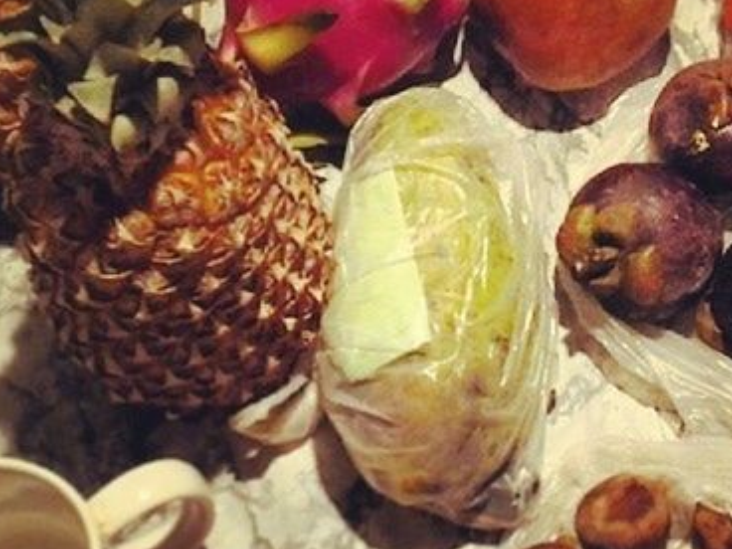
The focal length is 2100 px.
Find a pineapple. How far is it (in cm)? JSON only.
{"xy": [162, 138], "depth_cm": 75.9}
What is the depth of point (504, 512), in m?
0.860
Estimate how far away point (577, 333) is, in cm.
91.0
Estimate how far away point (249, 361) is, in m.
0.832
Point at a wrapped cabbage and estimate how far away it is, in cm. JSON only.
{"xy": [436, 311], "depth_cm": 83.7}
